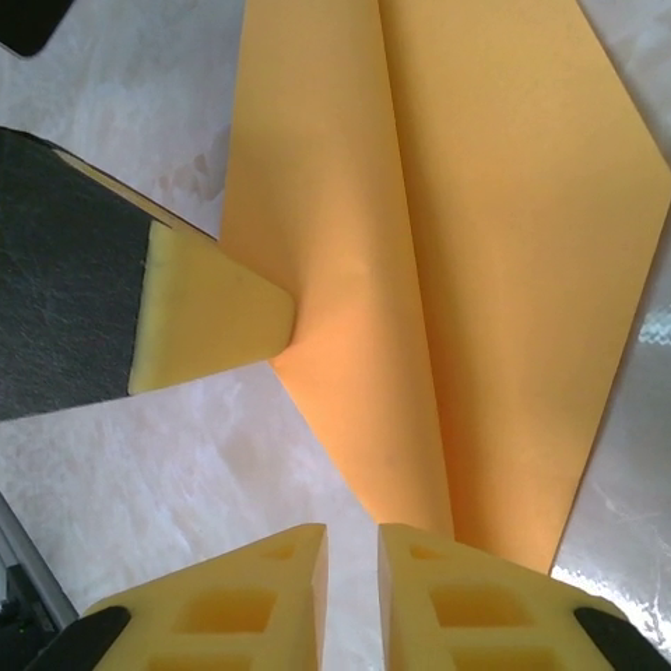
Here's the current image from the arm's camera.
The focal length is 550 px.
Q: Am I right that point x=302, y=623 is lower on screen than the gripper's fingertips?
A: yes
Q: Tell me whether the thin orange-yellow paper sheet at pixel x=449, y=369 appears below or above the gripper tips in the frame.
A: above
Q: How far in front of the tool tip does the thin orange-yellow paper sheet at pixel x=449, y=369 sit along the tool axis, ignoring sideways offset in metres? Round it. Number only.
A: 0.05
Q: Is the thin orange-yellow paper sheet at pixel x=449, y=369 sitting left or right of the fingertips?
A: right
